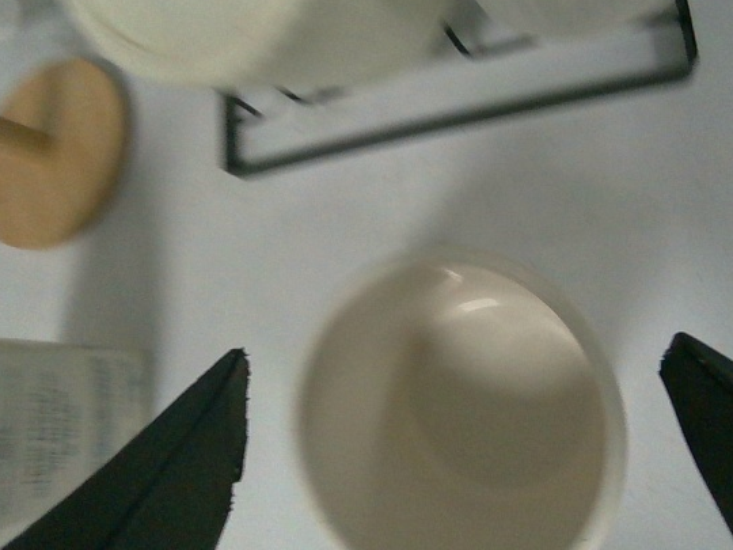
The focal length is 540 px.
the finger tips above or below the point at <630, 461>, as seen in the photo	Above.
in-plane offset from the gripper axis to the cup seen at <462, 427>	Right 2.1 cm; down 10.4 cm.
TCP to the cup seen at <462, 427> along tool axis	7.0 cm.
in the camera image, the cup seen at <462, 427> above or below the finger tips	Below.
